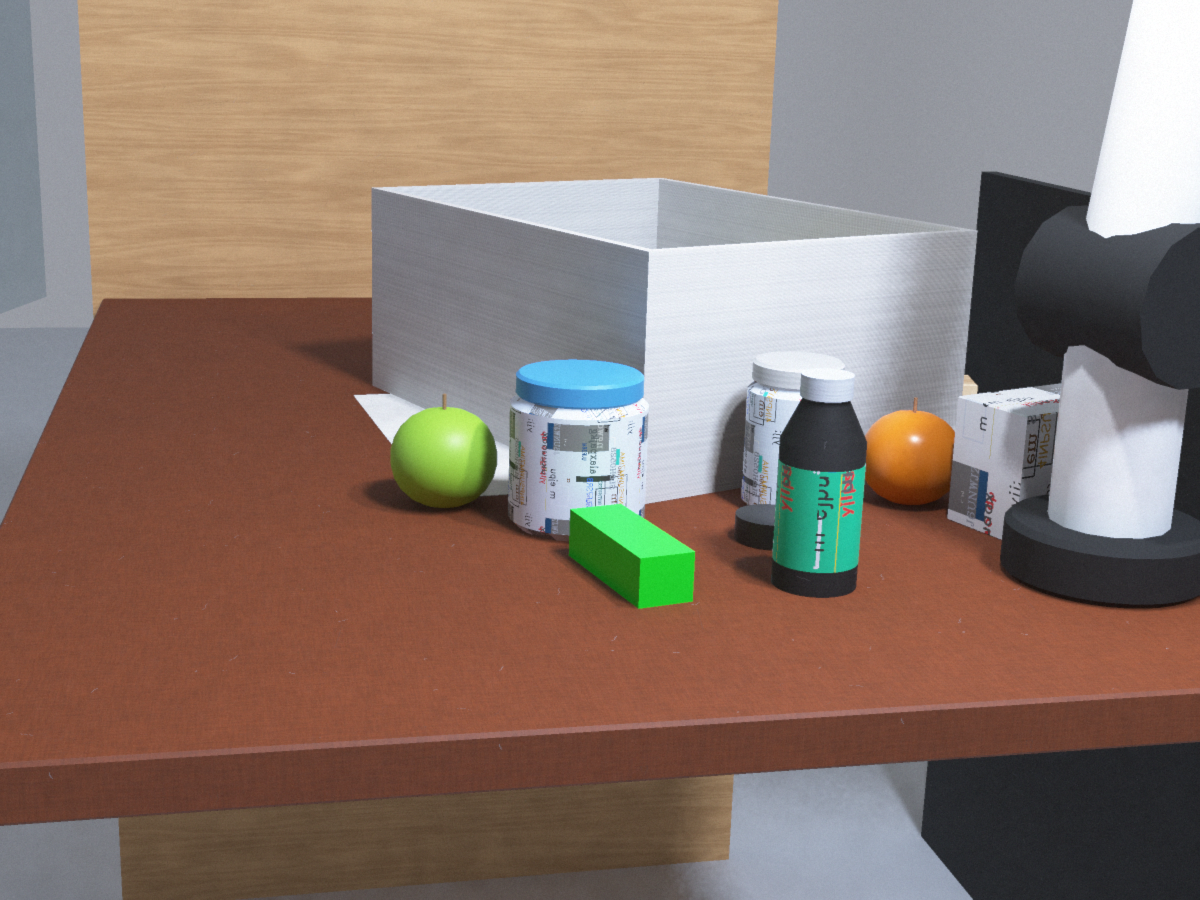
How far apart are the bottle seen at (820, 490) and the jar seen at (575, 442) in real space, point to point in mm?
161 mm
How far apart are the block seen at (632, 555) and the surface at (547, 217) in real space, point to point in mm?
622 mm
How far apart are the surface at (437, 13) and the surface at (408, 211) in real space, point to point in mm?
539 mm
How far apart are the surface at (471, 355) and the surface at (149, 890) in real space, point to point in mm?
1035 mm
